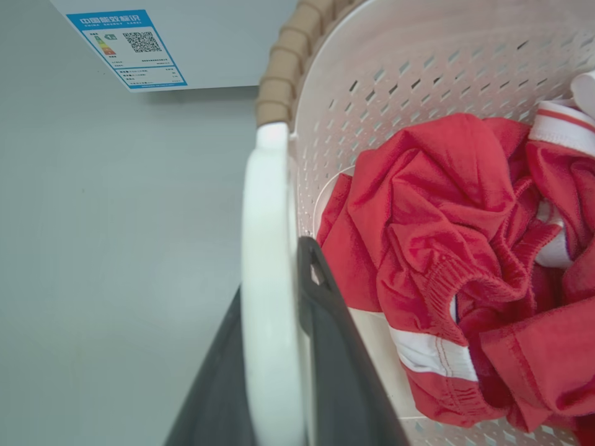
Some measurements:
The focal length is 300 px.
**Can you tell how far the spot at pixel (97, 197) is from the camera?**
294 mm

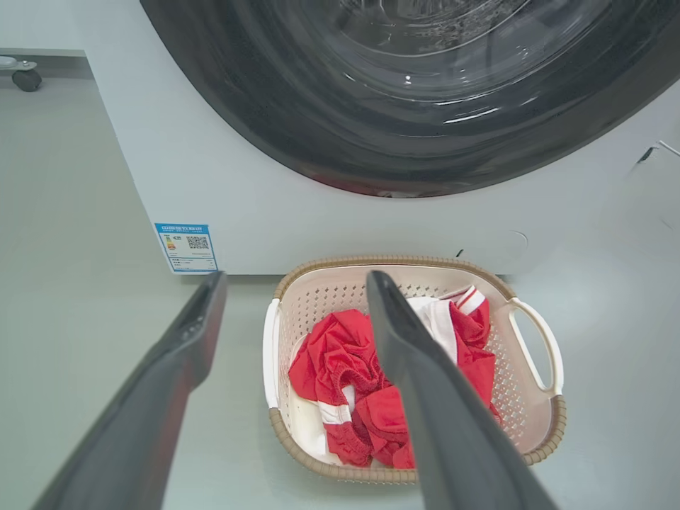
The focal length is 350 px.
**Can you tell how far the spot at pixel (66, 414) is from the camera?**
402 mm

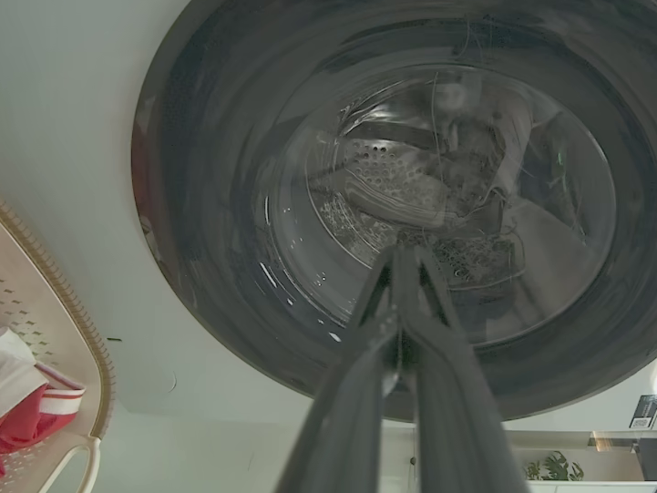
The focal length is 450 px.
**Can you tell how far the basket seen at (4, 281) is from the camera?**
428 mm

